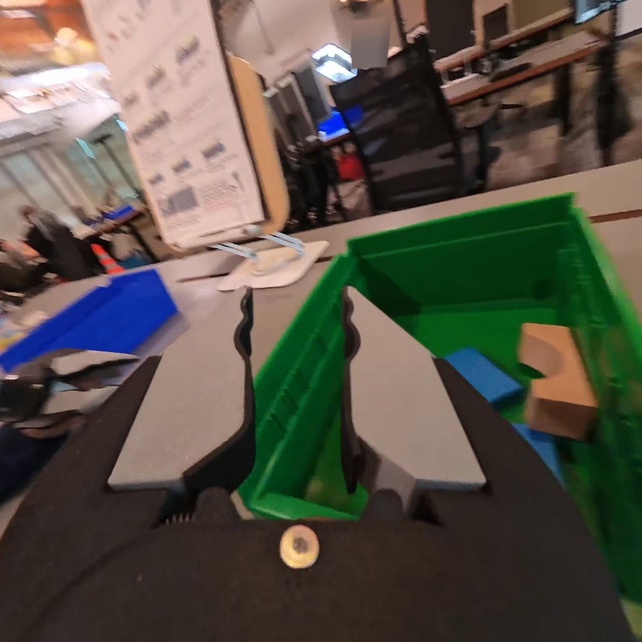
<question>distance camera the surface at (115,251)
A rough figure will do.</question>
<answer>4.3 m.</answer>
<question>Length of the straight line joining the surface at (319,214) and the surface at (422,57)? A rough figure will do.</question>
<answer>1.5 m.</answer>
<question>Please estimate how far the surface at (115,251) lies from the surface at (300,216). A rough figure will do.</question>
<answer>3.3 m.</answer>
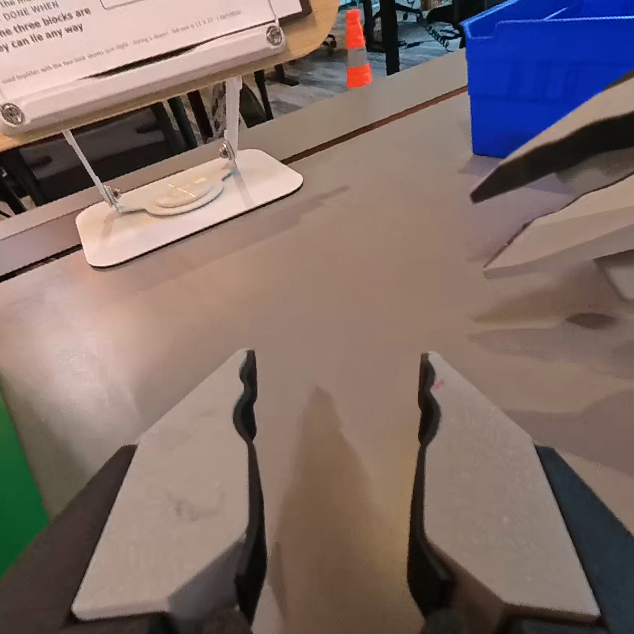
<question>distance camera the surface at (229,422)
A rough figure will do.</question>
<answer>0.1 m.</answer>
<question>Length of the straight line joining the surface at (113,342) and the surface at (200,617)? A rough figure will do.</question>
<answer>0.3 m.</answer>
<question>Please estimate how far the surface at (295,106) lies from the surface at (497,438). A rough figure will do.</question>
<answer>4.0 m.</answer>
